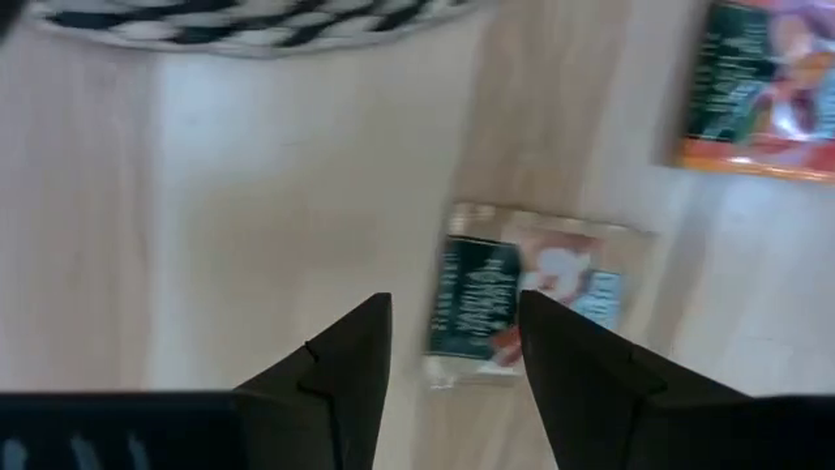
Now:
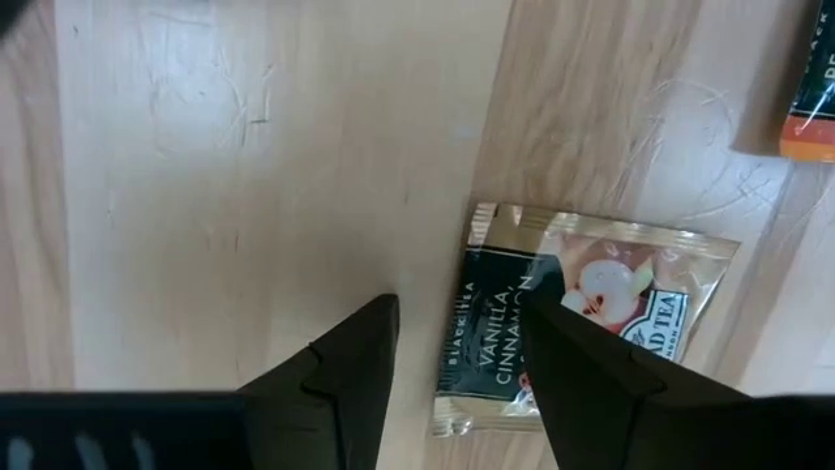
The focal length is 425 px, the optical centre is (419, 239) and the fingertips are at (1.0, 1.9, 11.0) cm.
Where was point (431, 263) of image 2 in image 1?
[421, 250]
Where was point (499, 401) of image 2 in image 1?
[478, 360]
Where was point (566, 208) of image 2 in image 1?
[526, 207]
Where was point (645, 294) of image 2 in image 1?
[587, 274]
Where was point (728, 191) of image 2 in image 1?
[647, 194]
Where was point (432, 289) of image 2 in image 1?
[422, 270]
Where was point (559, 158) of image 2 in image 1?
[517, 171]
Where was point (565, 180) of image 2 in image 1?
[523, 186]
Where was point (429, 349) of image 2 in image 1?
[421, 317]
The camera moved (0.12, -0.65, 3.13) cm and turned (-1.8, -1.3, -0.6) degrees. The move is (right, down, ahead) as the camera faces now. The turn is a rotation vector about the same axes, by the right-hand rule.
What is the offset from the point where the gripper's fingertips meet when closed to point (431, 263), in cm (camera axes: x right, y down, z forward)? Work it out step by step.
Match in image 1: (421, 250)
Lens distortion: small
Without the rotation = (421, 250) rotated by (1.8, 1.3, 0.6) degrees = (431, 237)
Disparity in y = 237 - 263 = -26 px
Pixels from centre = 237 - 239 = -2 px
Depth = (focal length * move down - pixels from centre * move ahead) / disparity = (425 * (-0.65) - (-2) * 3.13) / (-26) = (-276.25 - (-6.26)) / (-26) = -269.99 / (-26) = 10.4 cm
Right of the camera = (x - centre x) * depth / focal length = (431 - 419) * 10.4 / 425 = 0.3 cm
Down from the camera = (y - centre y) * depth / focal length = (263 - 239) * 10.4 / 425 = 0.6 cm
From the fingertips = (right, down, depth) - fingertips = (0.3, 0.6, 10.4) - (1.0, 1.9, 11.0) = (-0.7, -1.3, -0.6) cm
Between the fingers? maybe
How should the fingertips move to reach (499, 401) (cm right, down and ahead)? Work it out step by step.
Match in image 1: (478, 360)
Lens distortion: small
Without the rotation = (478, 360) rotated by (1.8, 1.3, 0.6) degrees = (486, 347)
Disparity in y = 347 - 401 = -54 px
Pixels from centre = 347 - 239 = 108 px
Depth = (focal length * move down - pixels from centre * move ahead) / disparity = (425 * (-0.65) - 108 * 3.13) / (-54) = (-276.25 - 338.04) / (-54) = -614.29 / (-54) = 11.4 cm
Right of the camera = (x - centre x) * depth / focal length = (499 - 419) * 11.4 / 425 = 2.1 cm
Down from the camera = (y - centre y) * depth / focal length = (401 - 239) * 11.4 / 425 = 4.3 cm
From the fingertips = (right, down, depth) - fingertips = (2.1, 4.3, 11.4) - (1.0, 1.9, 11.0) = (1.1, 2.4, 0.4) cm
Between the fingers? no
